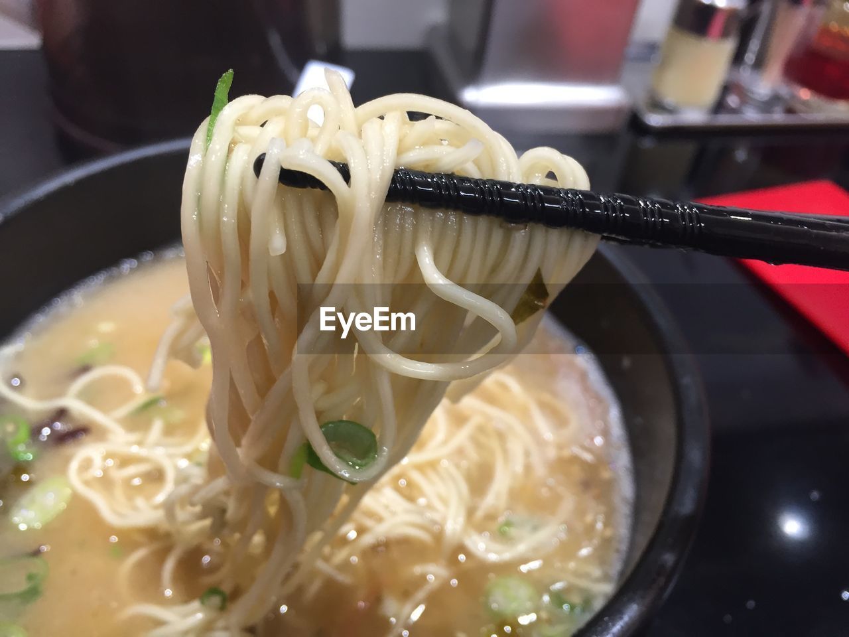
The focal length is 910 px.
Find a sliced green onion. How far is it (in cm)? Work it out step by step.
Position in the image: (219, 102)
Edges: (206, 147), (230, 69)
Size in the image = √((230 − 206)² + (147 − 69)²) = 82 px
Physical size ≈ 1.3 cm
Depth = focal length × physical size / size in the image = 910 × 1.3 / 82 = 14.4 cm
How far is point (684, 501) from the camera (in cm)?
17.7
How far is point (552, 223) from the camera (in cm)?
14.6
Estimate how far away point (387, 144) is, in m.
0.144
